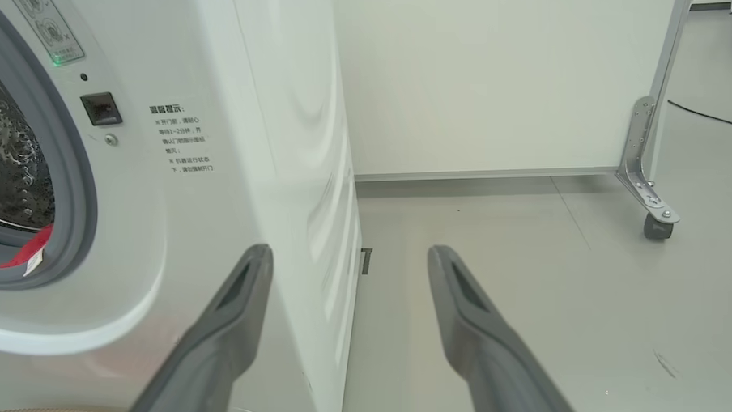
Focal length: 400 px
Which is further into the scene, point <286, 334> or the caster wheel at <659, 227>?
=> The caster wheel at <659, 227>.
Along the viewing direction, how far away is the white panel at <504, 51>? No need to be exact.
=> 86 centimetres.
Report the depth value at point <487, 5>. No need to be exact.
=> 82 centimetres.
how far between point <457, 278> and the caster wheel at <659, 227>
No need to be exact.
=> 91 centimetres.
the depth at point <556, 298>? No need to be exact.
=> 74 centimetres.
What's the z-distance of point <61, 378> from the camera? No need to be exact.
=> 42 centimetres.
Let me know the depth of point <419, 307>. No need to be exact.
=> 74 centimetres.
